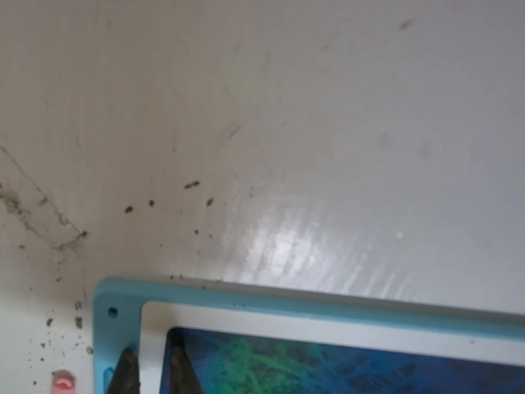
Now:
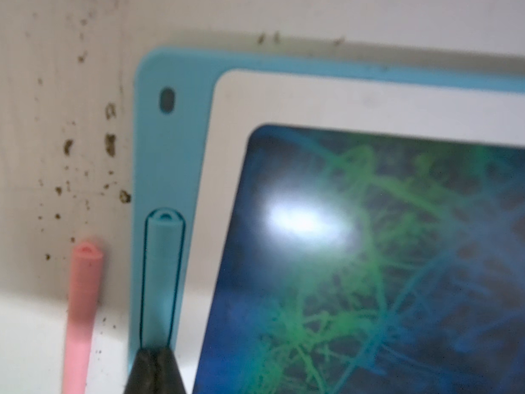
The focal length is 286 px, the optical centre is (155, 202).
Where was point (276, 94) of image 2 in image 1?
[181, 312]
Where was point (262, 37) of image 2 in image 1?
[172, 276]
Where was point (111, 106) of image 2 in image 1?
[78, 303]
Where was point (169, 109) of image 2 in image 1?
[114, 317]
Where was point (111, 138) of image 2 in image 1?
[79, 319]
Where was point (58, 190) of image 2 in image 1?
[43, 345]
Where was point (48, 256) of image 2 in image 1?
[35, 382]
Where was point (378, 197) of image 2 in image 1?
[258, 365]
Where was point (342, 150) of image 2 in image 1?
[229, 340]
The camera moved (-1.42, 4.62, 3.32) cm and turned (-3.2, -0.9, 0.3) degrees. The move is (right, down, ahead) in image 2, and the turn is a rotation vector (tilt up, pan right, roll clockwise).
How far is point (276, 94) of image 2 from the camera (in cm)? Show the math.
Match in image 1: (181, 312)
Lens distortion: small, but non-square pixels can throw off triangulation
Depth ≈ 5.6 cm
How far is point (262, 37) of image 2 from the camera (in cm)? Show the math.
Match in image 1: (172, 276)
Lens distortion: small, but non-square pixels can throw off triangulation
Depth ≈ 5.5 cm
